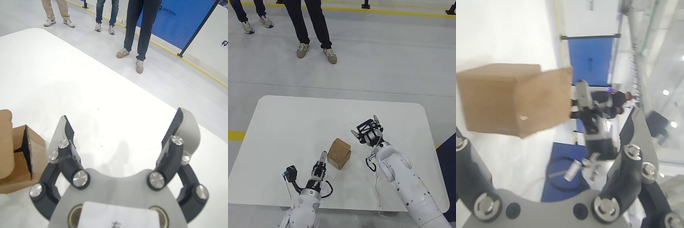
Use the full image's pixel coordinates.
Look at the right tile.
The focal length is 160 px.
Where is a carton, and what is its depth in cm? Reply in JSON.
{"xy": [511, 100], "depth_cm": 16.7}
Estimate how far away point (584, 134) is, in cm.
30.1
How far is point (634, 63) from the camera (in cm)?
562.8
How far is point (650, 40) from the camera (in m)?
4.991
